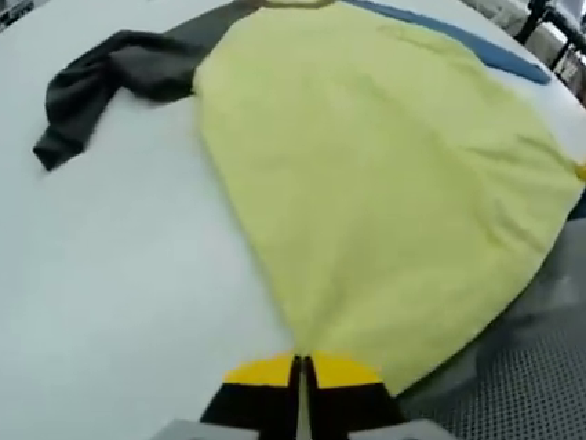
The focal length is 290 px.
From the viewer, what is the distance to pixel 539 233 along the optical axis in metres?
0.169

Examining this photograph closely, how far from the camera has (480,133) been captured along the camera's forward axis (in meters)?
0.216

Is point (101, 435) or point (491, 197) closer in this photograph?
point (101, 435)

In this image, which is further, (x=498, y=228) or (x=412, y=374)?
(x=498, y=228)

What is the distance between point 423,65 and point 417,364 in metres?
0.289

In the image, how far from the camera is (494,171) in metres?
0.194

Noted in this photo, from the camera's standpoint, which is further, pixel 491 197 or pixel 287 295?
pixel 491 197

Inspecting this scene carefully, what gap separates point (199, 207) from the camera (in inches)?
6.23

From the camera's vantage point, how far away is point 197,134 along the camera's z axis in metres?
0.185

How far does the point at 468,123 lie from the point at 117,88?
31.5 cm

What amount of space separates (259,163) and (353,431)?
0.148m

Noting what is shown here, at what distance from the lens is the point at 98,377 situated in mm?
107

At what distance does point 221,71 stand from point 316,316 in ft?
0.656

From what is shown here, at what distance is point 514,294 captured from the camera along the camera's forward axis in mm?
146

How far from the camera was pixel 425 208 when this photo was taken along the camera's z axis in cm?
16.9

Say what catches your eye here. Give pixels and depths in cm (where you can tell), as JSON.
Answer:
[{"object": "garment", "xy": [385, 185], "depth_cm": 17.4}, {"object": "white table", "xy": [13, 309]}, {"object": "dark grey sleeve", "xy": [109, 82], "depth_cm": 19.5}]

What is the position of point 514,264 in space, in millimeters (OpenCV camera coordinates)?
(153, 28, 156)

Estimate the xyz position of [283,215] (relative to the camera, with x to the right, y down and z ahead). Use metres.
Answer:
(-0.005, -0.002, 0.158)
